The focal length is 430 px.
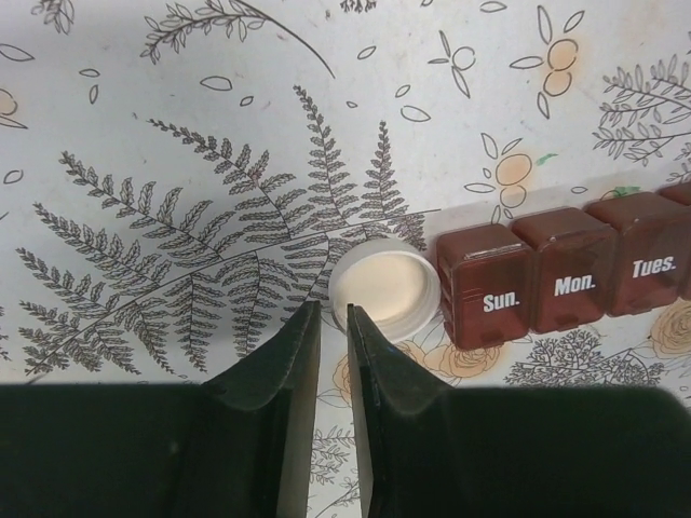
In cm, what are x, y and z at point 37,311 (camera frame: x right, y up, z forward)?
(-10.5, -1.7, 14.7)

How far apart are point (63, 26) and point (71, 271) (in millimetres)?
74

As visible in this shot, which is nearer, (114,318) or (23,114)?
(23,114)

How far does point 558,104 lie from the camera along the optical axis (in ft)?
0.444

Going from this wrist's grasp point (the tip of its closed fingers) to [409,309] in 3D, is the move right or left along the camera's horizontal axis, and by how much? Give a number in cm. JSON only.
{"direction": "right", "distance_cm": 2.9}

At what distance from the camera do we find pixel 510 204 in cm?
15.1

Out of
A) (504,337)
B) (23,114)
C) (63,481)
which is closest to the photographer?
(63,481)

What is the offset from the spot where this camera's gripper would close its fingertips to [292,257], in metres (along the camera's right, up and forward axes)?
(-0.014, 0.020, 0.000)

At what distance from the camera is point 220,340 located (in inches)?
6.42

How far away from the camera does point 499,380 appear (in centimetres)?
19.4

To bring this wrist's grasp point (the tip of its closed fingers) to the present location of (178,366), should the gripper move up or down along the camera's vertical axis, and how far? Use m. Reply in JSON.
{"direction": "down", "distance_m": 0.023}

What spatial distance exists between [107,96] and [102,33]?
0.016 meters

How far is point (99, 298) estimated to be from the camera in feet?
0.484

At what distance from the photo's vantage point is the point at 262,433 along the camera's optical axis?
0.153 ft

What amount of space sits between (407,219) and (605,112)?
0.241 ft

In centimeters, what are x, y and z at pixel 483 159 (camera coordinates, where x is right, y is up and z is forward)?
(4.9, 3.5, 14.1)

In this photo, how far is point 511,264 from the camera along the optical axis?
5.33 inches

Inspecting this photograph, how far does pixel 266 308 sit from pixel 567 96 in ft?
0.410

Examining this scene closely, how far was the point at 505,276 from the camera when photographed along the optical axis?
13.7 cm

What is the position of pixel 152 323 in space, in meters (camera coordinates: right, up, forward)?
(-0.068, -0.022, 0.155)

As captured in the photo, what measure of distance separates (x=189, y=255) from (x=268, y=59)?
0.222ft

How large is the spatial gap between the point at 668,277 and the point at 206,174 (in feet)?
0.528

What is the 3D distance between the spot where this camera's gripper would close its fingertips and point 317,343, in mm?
13

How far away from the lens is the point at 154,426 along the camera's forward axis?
0.104 feet

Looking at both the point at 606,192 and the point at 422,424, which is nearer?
the point at 422,424

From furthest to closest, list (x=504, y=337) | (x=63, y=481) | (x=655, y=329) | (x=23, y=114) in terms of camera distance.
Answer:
(x=655, y=329) > (x=504, y=337) > (x=23, y=114) > (x=63, y=481)
